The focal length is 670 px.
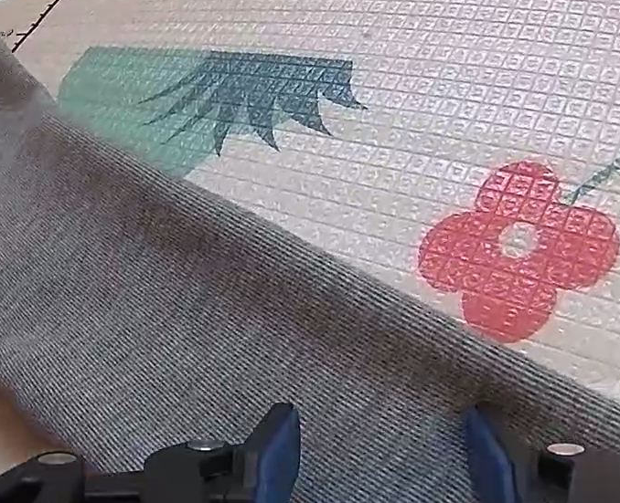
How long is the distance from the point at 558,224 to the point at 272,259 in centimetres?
8.6

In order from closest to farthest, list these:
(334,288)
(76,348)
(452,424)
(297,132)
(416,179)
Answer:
1. (452,424)
2. (334,288)
3. (76,348)
4. (416,179)
5. (297,132)

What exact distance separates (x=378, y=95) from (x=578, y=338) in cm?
13.0

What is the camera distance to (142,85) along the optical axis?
1.129ft

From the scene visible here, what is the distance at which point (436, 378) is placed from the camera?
0.15 m

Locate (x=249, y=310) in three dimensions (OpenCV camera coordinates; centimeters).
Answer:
(-1.6, 1.5, 17.6)

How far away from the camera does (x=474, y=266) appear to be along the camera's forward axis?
0.662ft

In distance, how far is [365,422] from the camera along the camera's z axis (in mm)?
156

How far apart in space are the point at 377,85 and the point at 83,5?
28.8cm

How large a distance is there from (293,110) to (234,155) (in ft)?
0.10

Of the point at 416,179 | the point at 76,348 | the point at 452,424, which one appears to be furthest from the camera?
the point at 416,179

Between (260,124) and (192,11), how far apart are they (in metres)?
0.13

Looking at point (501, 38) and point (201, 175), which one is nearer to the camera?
point (501, 38)

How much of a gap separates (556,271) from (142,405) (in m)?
0.12

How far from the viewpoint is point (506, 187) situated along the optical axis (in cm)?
21.2

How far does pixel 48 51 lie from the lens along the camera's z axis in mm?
432

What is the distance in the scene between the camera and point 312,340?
16.6 centimetres

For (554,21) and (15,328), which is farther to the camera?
(554,21)

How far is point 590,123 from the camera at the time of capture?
21.1cm

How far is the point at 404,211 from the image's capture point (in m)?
0.22

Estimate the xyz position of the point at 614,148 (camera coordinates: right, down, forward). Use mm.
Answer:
(96, -33, 201)

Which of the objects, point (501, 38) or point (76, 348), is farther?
point (501, 38)

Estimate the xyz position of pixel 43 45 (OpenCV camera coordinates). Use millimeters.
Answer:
(-190, -144, 443)
